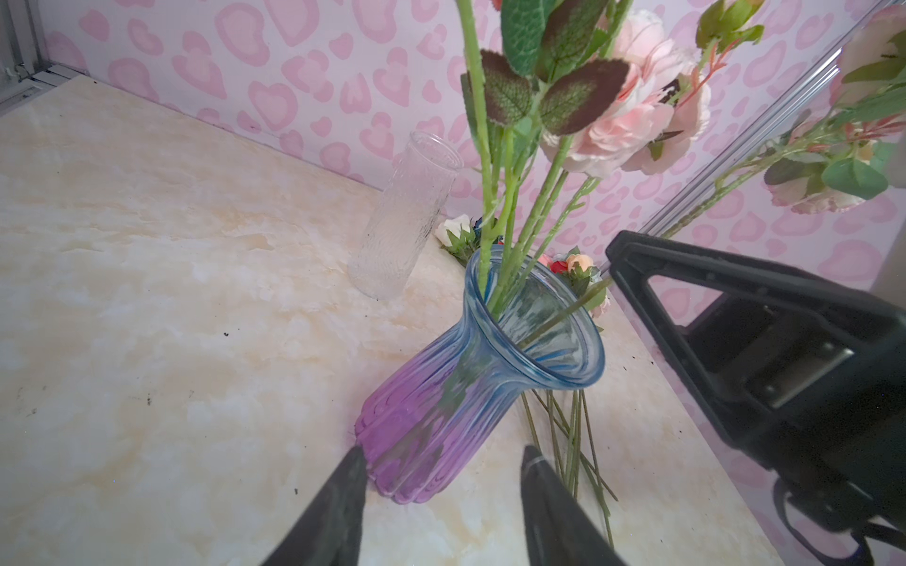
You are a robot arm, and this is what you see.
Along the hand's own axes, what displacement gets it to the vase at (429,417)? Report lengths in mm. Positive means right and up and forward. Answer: [-7, -105, 110]
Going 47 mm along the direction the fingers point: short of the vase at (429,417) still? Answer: yes
